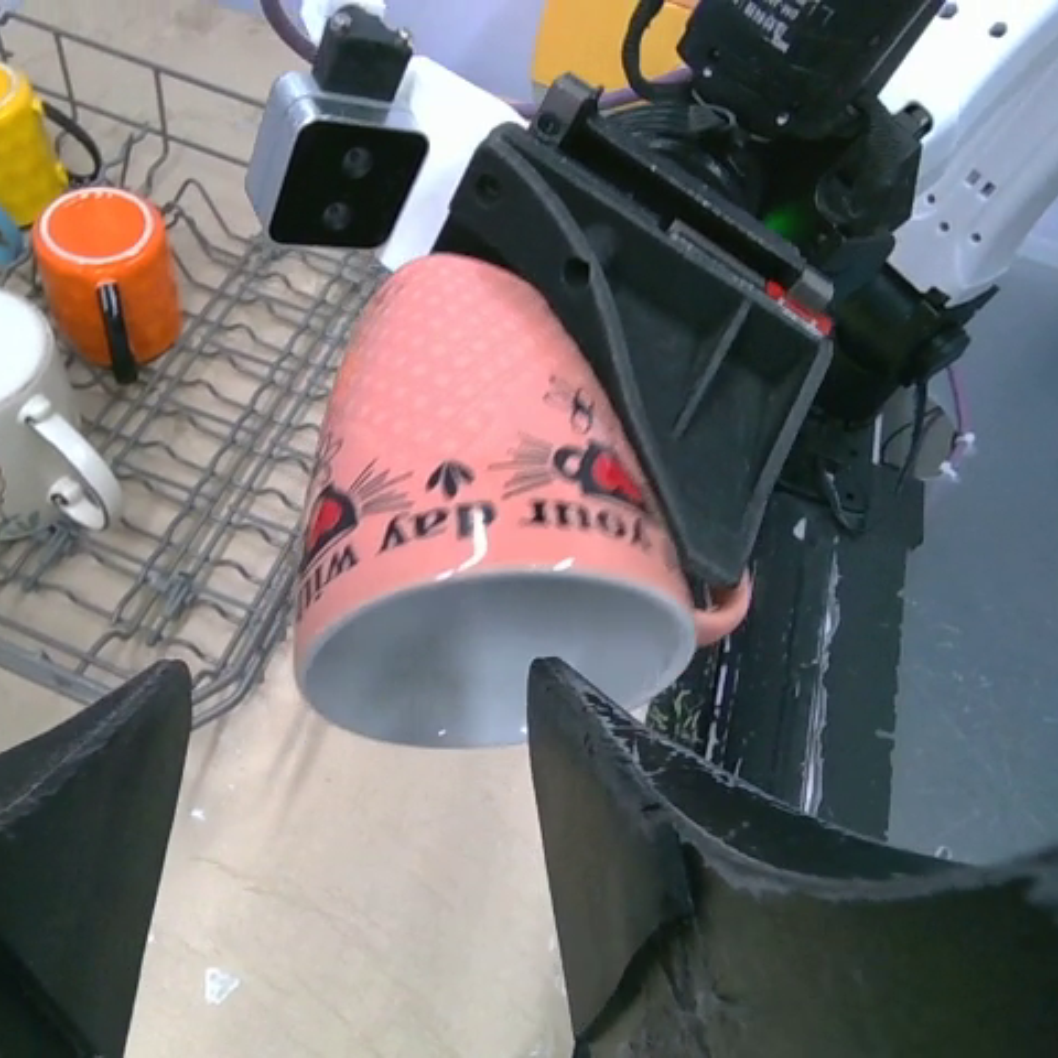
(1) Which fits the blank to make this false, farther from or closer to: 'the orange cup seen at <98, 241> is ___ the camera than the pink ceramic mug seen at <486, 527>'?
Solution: closer to
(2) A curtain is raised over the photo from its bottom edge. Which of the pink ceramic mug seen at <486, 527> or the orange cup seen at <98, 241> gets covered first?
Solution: the pink ceramic mug
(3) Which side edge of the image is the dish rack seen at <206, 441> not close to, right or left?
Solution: right
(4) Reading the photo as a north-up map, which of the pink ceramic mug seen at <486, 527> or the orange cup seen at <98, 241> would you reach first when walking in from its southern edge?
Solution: the pink ceramic mug
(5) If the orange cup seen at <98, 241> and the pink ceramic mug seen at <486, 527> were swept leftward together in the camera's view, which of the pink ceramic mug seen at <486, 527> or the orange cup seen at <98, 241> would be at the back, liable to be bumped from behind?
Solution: the pink ceramic mug
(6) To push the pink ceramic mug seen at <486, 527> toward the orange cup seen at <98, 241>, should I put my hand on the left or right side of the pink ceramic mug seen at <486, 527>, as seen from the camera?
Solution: right
